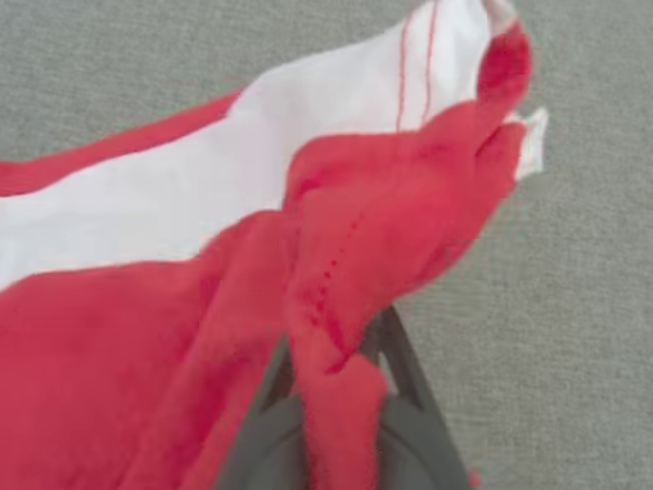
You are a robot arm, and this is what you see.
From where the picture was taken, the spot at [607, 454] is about 189 millimeters away.
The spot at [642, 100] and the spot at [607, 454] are 154 millimeters apart.
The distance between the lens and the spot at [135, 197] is 194 millimeters.
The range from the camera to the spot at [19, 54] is 222 millimeters.
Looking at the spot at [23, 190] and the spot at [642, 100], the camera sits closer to the spot at [23, 190].
